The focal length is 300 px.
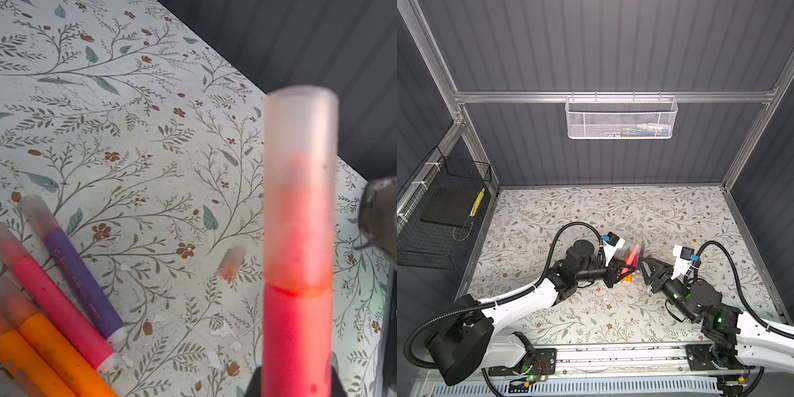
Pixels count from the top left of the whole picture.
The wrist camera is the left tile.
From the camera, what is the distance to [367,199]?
0.283 ft

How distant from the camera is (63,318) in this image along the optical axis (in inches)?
9.90

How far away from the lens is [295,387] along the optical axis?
0.056 meters

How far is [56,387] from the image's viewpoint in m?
0.225

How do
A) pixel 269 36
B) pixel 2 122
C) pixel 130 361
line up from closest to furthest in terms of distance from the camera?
pixel 130 361 → pixel 2 122 → pixel 269 36

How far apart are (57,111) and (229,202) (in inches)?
7.82

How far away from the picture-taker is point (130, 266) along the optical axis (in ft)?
0.989

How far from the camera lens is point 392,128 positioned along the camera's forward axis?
517 millimetres

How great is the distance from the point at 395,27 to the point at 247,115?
28.6cm

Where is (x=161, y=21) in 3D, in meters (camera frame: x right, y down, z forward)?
(-0.056, -0.292, 0.594)

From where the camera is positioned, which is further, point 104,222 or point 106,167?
point 106,167

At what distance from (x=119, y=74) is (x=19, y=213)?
230 mm

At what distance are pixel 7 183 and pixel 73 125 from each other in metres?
0.091

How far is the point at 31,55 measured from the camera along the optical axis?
1.388ft

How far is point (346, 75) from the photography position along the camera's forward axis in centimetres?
53.2

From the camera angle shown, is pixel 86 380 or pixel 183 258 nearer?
pixel 86 380

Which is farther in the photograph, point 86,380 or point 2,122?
point 2,122

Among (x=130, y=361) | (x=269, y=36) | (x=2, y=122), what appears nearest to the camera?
(x=130, y=361)

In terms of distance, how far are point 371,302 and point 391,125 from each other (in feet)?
1.112

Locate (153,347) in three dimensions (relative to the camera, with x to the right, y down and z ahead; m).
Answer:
(-0.032, 0.113, 0.265)

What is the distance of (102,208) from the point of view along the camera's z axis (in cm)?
32.9

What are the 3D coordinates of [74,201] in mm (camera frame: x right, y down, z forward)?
(-105, 4, 325)

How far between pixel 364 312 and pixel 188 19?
637mm
